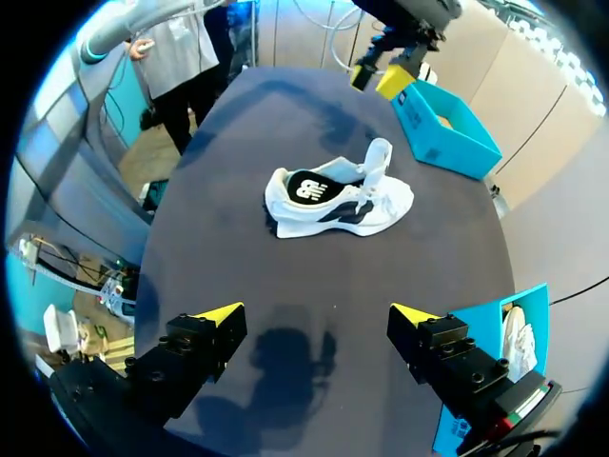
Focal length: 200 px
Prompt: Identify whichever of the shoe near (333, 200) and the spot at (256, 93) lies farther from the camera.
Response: spot at (256, 93)

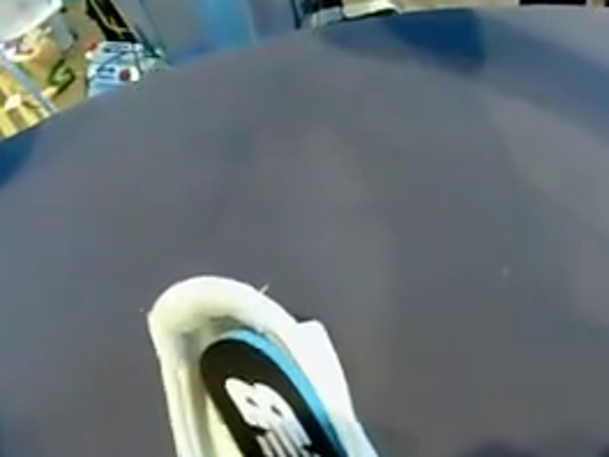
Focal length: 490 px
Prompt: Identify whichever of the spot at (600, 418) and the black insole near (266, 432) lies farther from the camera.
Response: spot at (600, 418)

